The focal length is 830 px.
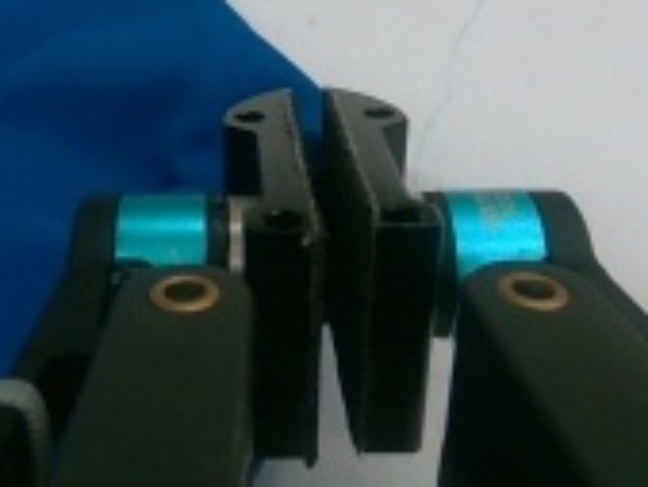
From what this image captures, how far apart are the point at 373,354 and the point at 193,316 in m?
0.024

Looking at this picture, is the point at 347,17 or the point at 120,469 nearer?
the point at 120,469

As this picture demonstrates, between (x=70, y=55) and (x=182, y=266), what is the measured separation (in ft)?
0.181

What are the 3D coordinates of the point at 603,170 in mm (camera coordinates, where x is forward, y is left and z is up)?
(133, -42, 11)

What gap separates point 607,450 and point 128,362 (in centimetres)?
3.5

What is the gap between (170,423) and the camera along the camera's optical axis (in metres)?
0.058

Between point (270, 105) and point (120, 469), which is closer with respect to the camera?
point (120, 469)

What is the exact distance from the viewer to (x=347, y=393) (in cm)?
9.3

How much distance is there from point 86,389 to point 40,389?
10 millimetres

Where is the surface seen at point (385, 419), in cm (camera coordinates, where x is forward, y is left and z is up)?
(9.0, -0.6, -1.8)

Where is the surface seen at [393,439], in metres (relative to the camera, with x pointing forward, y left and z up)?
(0.091, -0.007, -0.020)

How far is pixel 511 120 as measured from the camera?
0.447 feet

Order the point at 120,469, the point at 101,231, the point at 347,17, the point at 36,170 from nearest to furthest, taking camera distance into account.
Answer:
the point at 120,469
the point at 101,231
the point at 36,170
the point at 347,17

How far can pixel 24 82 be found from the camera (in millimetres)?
120

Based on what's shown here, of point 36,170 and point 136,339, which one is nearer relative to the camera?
point 136,339

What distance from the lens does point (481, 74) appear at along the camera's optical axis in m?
0.140

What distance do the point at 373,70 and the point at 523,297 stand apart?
70 mm

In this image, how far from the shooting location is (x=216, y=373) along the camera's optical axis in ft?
0.209

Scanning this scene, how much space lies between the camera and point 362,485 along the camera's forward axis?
11.2cm

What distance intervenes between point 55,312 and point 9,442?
0.060 ft

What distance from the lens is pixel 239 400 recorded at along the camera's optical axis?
61 millimetres

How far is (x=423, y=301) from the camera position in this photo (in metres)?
0.085

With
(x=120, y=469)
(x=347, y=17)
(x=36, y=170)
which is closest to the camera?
(x=120, y=469)
